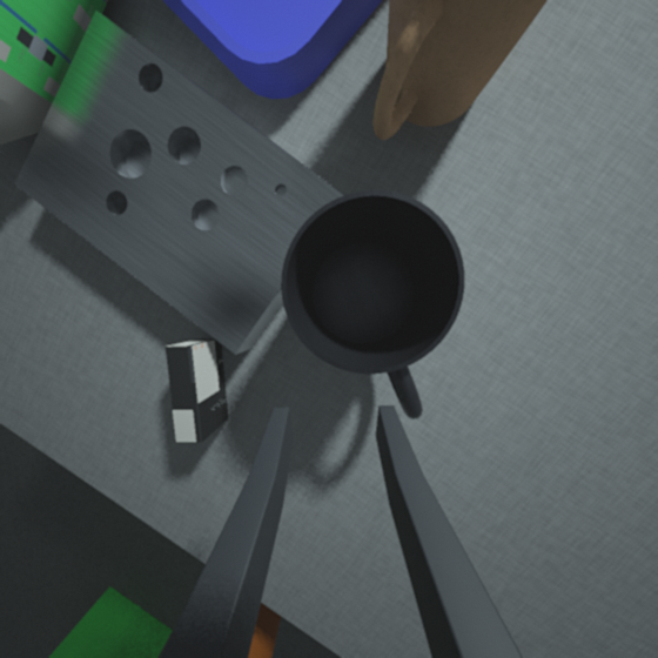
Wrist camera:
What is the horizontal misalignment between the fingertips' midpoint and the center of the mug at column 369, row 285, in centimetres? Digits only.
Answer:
5.4
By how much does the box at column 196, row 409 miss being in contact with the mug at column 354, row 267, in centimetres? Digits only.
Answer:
8.3
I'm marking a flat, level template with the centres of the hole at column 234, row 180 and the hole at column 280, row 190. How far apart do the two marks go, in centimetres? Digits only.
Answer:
3.3
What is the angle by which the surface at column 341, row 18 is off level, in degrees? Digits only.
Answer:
90
